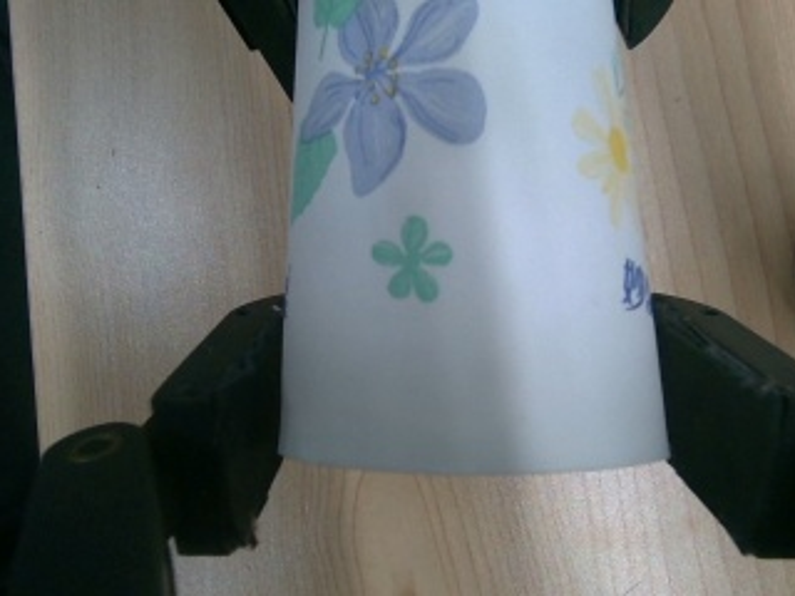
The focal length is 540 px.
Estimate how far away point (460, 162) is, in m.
0.067
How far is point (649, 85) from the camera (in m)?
0.170
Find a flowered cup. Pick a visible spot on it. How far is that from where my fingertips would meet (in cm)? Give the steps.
Where the fingertips would meet: at (464, 328), depth ≈ 11.2 cm
Flowered cup: at (470, 366), depth ≈ 6.6 cm
Forward = object depth − fingertip depth = 6.6 − 11.2 = -4.6 cm
Right of the fingertips ≈ -0.3 cm
Down from the fingertips ≈ 0.2 cm
Straight-line distance = √(forward² + right² + down²) = √((-4.6)² + (-0.3)² + 0.2²) = 4.6 cm
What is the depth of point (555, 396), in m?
0.067
